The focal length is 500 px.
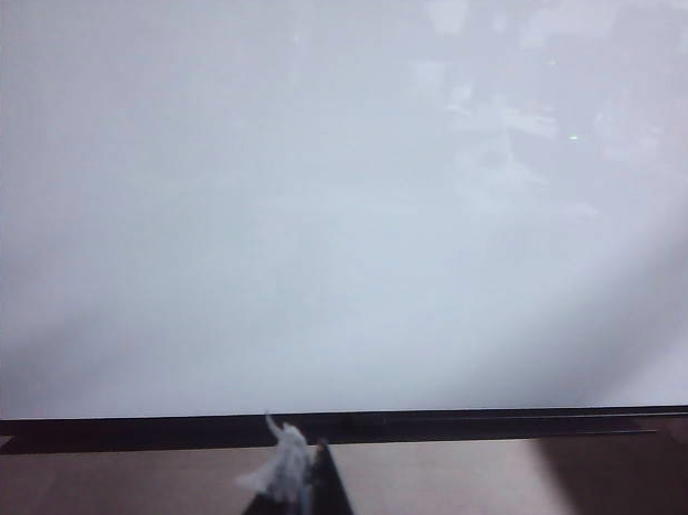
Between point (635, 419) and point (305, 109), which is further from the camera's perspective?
point (635, 419)

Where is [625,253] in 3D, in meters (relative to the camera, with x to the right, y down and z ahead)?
(0.249, -0.004, 0.440)

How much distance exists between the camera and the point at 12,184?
36.6 centimetres

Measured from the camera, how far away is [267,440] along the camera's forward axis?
1.450ft

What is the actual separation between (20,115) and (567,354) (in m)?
0.490

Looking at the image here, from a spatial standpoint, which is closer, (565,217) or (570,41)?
(570,41)

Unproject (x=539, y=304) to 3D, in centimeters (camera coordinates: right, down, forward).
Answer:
(17.7, 4.3, 45.0)

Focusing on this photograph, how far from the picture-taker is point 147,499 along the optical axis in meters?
0.379

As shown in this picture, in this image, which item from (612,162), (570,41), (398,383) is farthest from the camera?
(398,383)

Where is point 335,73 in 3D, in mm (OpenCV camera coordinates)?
(-6, -131, 358)

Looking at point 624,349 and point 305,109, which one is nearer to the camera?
point 305,109

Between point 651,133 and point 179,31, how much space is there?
36.4cm

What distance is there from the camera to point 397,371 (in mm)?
460

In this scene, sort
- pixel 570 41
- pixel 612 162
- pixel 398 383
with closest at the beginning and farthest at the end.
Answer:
pixel 570 41, pixel 612 162, pixel 398 383

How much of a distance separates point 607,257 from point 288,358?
29.6cm

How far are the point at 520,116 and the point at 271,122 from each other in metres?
0.189

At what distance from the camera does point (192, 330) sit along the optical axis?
16.65 inches

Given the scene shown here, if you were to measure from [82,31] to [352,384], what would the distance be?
1.128ft

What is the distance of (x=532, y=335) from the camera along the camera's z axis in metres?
0.462

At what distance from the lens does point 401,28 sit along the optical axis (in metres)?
0.349

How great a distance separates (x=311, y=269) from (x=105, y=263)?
0.521 ft

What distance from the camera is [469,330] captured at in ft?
1.484

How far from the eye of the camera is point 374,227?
40.5cm
